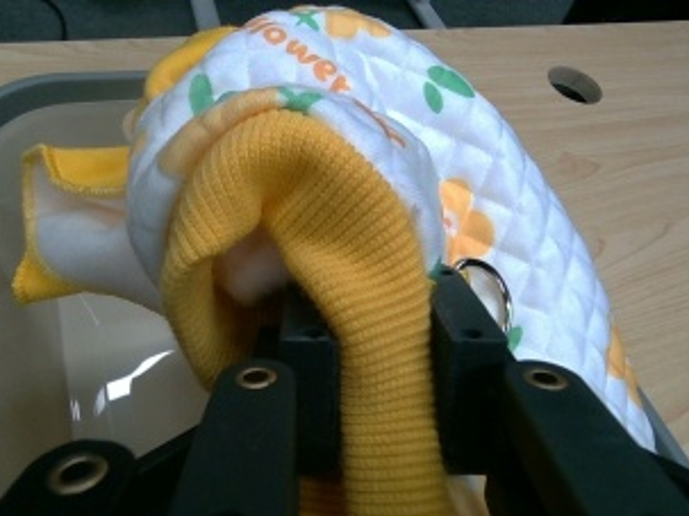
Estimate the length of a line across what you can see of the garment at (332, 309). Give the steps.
Actual size ≈ 9.5 cm
Opposite edges: (159, 63), (440, 463)
Size in the image = √((440 − 159)² + (463 − 63)²) = 489 px
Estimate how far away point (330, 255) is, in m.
0.08
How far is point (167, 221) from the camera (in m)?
0.08
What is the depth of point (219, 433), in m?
0.06
